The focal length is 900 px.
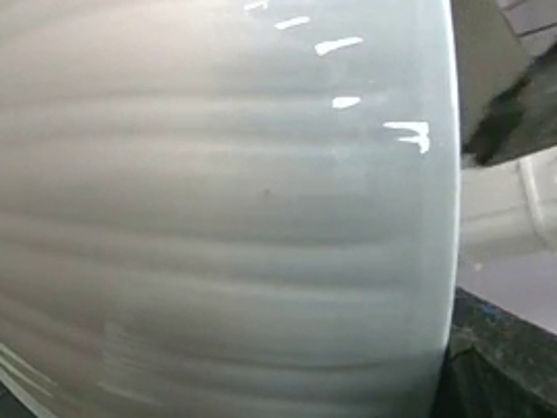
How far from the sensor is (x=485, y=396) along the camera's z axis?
0.085 metres

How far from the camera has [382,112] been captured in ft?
0.285

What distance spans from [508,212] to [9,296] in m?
0.470

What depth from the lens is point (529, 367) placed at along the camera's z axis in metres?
0.088

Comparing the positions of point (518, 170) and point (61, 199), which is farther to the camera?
point (518, 170)

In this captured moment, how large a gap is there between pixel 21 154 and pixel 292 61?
31 mm

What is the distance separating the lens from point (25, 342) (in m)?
0.103

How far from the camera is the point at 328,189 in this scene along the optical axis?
0.285ft

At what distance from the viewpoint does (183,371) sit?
0.314ft

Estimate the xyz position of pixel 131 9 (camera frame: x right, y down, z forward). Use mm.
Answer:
(-15, -20, 88)

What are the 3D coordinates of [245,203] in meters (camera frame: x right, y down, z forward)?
(-0.003, -0.001, 0.087)

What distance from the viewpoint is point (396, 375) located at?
9.7 centimetres

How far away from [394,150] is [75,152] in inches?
1.24

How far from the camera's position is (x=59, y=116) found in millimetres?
91

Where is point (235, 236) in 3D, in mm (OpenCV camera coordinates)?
(-4, 3, 88)

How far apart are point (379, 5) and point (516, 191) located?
18.47 inches

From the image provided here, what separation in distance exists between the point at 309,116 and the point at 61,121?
0.026 metres

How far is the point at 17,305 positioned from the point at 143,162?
0.026 metres

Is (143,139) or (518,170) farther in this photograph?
(518,170)

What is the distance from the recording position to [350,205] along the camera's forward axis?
0.088 metres
